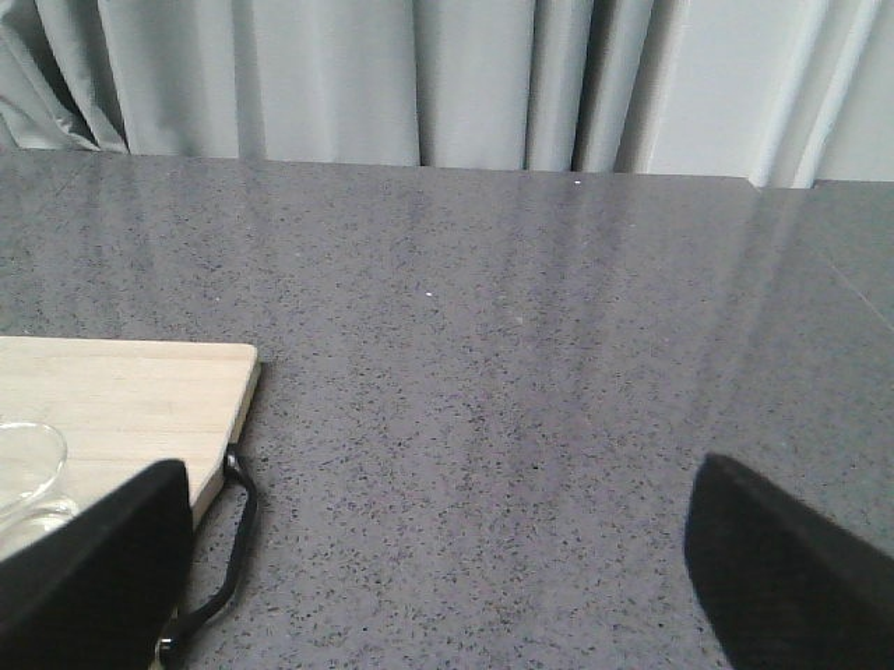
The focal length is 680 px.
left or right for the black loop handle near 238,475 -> left
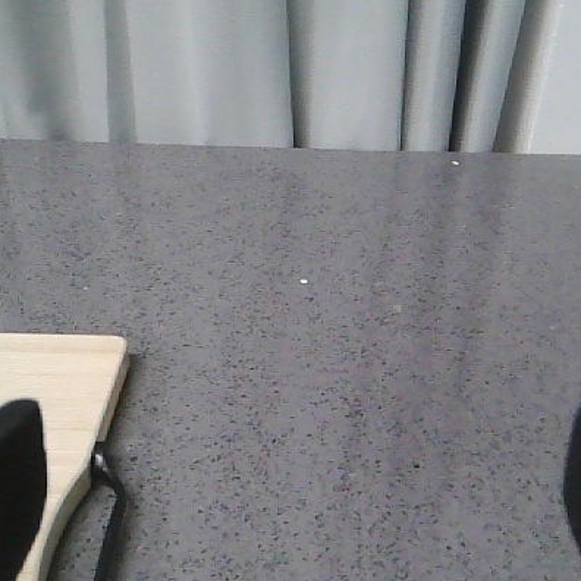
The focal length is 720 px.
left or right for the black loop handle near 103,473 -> left
